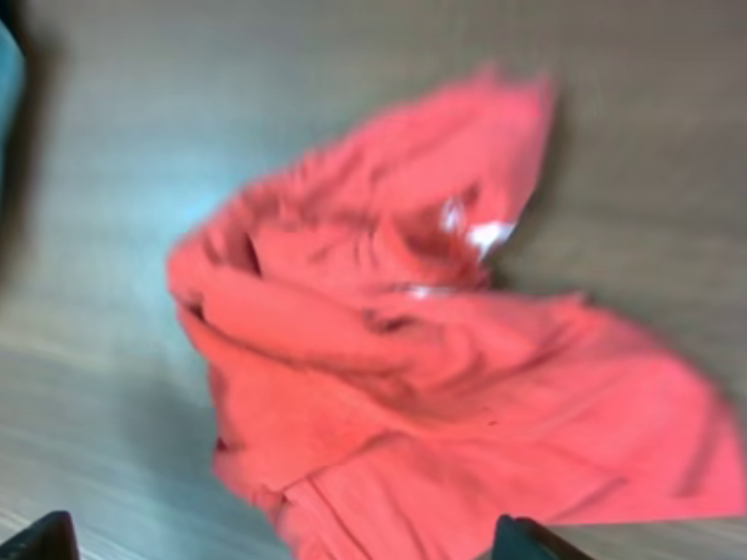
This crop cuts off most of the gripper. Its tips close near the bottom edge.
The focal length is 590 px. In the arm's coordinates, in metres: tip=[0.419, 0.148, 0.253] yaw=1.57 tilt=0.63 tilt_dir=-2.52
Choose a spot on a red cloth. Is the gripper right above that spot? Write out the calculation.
Red cloth: pixel (438, 402)
Spot straight below the gripper: (467, 424)
Gap right in the image: about -0.014 m
Gap up in the image: about 0.011 m
Image right, in the arm's axes = (cos(yaw), sin(yaw)) = (cos(1.57), sin(1.57)) = (0.001, 1.000)
Image up, in the arm's axes = (-sin(yaw), cos(yaw)) = (-1.000, 0.001)
Move = gap right * image right + gap up * image up = -0.014 * (0.001, 1.000) + 0.011 * (-1.000, 0.001) = (-0.011, -0.014) m
New position = tip + move = (0.419, 0.148) + (-0.011, -0.014) = (0.408, 0.134) m
Length of the move = sqrt((-0.011)^2 + (-0.014)^2) = 0.018 m
Lined up (within 0.02 m)? 0.018 < 0.02, so yes
